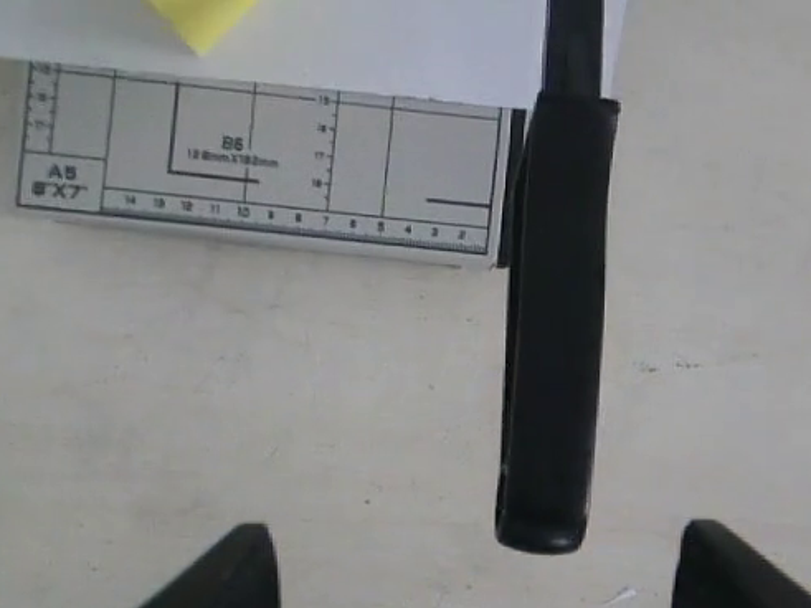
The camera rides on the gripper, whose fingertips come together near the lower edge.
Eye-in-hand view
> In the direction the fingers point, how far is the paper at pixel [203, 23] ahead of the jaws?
20.1 centimeters
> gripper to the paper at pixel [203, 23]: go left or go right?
left
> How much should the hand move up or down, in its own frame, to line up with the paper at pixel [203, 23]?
up: 8.2 centimeters
